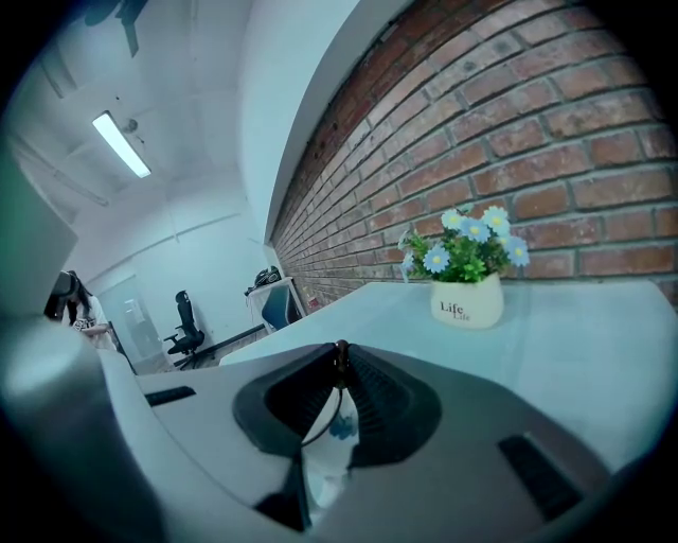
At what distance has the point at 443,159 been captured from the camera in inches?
10.70

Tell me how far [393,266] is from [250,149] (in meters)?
1.660

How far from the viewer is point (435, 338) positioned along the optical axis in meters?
0.226

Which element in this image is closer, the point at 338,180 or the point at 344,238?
the point at 338,180

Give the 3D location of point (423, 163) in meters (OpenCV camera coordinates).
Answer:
(0.197, -0.247, 0.313)

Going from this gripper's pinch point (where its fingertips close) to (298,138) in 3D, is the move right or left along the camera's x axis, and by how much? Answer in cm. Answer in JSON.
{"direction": "left", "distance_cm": 16.7}

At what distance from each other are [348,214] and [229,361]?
64.6 cm

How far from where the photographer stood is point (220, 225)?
2403 millimetres

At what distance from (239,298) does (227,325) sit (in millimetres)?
530

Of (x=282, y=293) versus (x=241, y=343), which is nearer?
(x=282, y=293)

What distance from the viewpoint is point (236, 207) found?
2531 mm

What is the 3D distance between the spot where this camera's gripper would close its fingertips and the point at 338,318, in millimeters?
347

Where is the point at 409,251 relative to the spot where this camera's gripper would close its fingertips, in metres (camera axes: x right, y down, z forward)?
(0.131, -0.083, 0.163)

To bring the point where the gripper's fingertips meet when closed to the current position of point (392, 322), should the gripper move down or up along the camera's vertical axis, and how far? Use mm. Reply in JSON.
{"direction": "down", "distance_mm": 64}

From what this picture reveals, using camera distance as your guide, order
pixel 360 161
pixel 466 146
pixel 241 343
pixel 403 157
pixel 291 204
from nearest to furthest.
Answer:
1. pixel 466 146
2. pixel 403 157
3. pixel 360 161
4. pixel 291 204
5. pixel 241 343

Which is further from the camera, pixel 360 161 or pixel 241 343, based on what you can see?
pixel 241 343

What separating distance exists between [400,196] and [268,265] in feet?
8.871

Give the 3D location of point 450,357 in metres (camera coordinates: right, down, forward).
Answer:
(0.154, 0.124, 0.179)

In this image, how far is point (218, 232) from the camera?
238.3cm

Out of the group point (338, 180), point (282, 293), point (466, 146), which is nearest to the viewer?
point (466, 146)

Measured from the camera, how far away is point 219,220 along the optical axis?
2.391 m

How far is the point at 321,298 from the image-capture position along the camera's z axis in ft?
4.458

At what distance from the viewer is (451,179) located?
276 millimetres

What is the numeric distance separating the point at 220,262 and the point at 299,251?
1937 millimetres

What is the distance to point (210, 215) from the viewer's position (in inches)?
91.04

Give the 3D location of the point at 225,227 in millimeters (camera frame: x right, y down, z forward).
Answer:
(-2030, -728, 2438)

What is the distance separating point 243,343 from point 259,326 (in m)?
0.412
